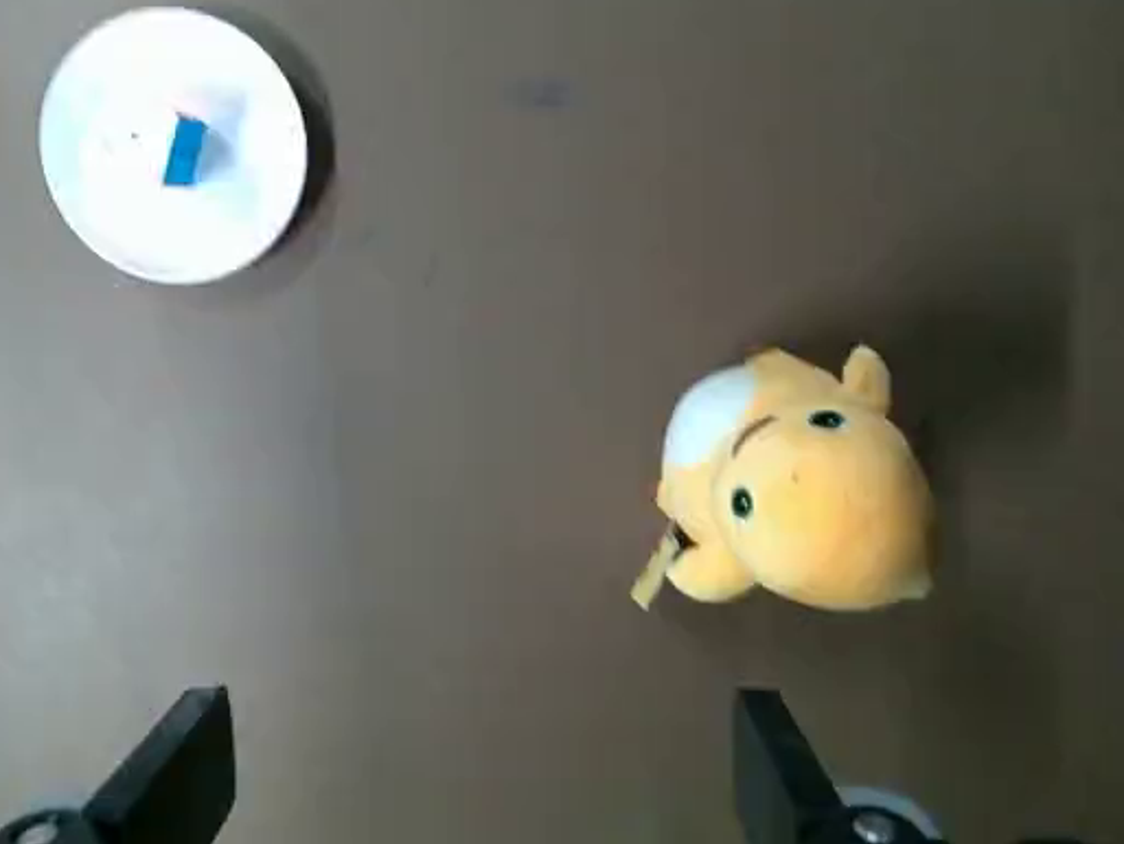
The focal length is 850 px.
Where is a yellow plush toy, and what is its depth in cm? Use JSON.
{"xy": [798, 516], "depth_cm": 41.8}
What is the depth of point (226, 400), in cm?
62.7
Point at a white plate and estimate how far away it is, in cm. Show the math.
Position in the image: (97, 198)
Endpoints: (74, 46), (275, 247)
Span in pixels = sqrt((275 - 74)^2 + (247 - 46)^2) = 284 px
True span ≈ 19.2 cm
Distance = focal length * true span / span in pixels = 850 * 19.2 / 284 = 57.5 cm
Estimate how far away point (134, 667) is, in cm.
65.3
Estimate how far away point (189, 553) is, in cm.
64.1
